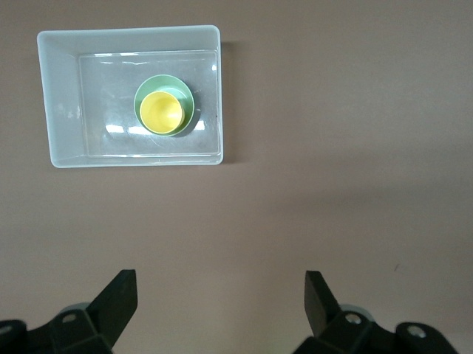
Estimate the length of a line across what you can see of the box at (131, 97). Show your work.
Actual size ~ 32.8 cm
Edge pixels: (43, 101), (221, 94)
Apparent size = sqrt((221 - 43)**2 + (101 - 94)**2) = 178 px
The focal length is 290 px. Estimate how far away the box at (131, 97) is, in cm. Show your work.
Distance from the camera = focal length * actual size / apparent size = 290 * 32.8 / 178 = 53.4 cm
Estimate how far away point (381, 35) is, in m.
0.575
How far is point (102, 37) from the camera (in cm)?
50.2
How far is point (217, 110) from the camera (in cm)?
60.3
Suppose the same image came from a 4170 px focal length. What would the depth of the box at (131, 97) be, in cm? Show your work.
Distance from the camera = focal length * actual size / apparent size = 4170 * 32.8 / 178 = 768.4 cm
